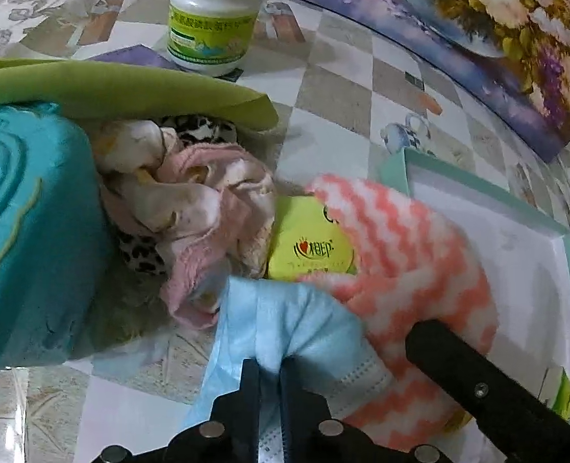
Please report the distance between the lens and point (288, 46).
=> ~25.0 centimetres
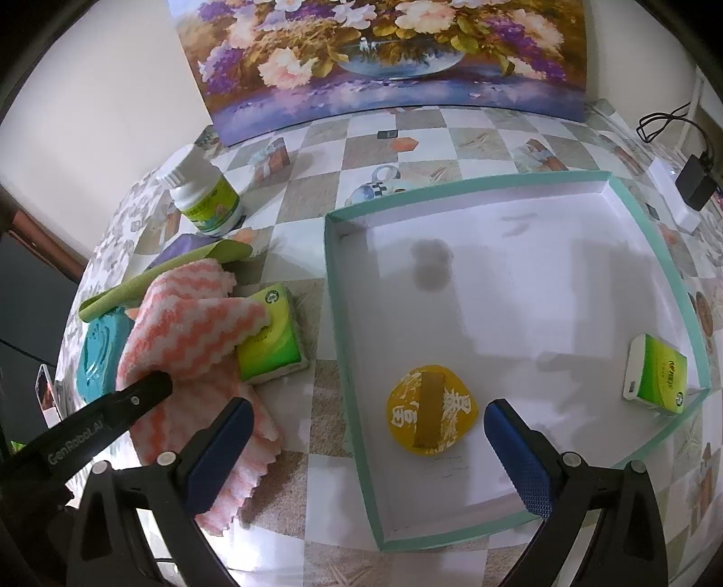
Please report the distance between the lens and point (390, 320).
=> ~19.0 centimetres
